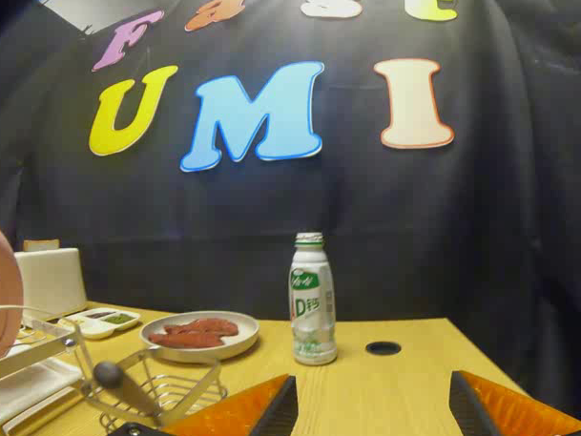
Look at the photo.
Compute the depth of the point at (x=293, y=65) in camera coordinates.
A: 69.3 centimeters
B: 139.7 centimeters
Answer:
A: 69.3 centimeters
depth from camera for the point at (x=286, y=342)
A: 25.4 centimeters
B: 46.5 centimeters
Answer:
B: 46.5 centimeters
camera to the point at (x=451, y=309) distance pls
A: 55.4 centimeters
B: 31.9 centimeters
Answer:
A: 55.4 centimeters
